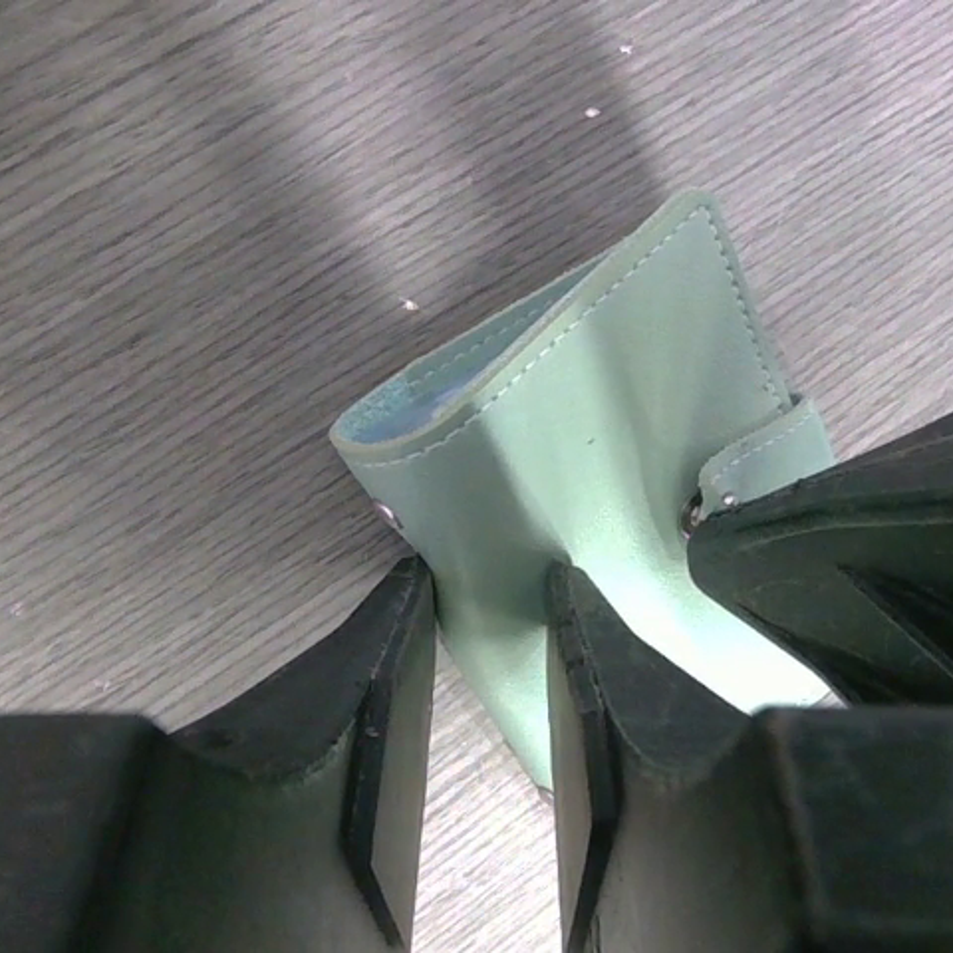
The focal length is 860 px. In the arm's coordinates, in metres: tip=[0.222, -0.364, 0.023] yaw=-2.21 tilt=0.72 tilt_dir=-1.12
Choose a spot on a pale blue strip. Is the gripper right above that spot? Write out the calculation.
Pale blue strip: pixel (425, 408)
Where the gripper would land: (481, 584)
Error right in the image ≈ -0.009 m
Error up in the image ≈ 0.031 m
Image right, in the arm's axes = (cos(yaw), sin(yaw)) = (cos(-2.21), sin(-2.21)) = (-0.597, -0.803)
Image up, in the arm's axes = (-sin(yaw), cos(yaw)) = (0.803, -0.597)
Move = error right × image right + error up × image up = -0.009 × (-0.597, -0.803) + 0.031 × (0.803, -0.597) = (0.030, -0.011) m
Target = tip + move = (0.222, -0.364) + (0.030, -0.011) = (0.252, -0.375) m
Distance to move = √(0.030² + (-0.011)²) = 0.032 m
Lined up (within 0.02 m)? 0.032 ≥ 0.02, so no
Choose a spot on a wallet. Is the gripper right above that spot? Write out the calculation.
Wallet: pixel (594, 396)
Where the gripper would land: (481, 584)
Error right in the image ≈ 0.014 m
Error up in the image ≈ 0.034 m
Image right, in the arm's axes = (cos(yaw), sin(yaw)) = (cos(-2.21), sin(-2.21)) = (-0.597, -0.803)
Image up, in the arm's axes = (-sin(yaw), cos(yaw)) = (0.803, -0.597)
Move = error right × image right + error up × image up = 0.014 × (-0.597, -0.803) + 0.034 × (0.803, -0.597) = (0.019, -0.032) m
Target = tip + move = (0.222, -0.364) + (0.019, -0.032) = (0.241, -0.396) m
Distance to move = √(0.019² + (-0.032)²) = 0.037 m
Lined up (within 0.02 m)? 0.037 ≥ 0.02, so no
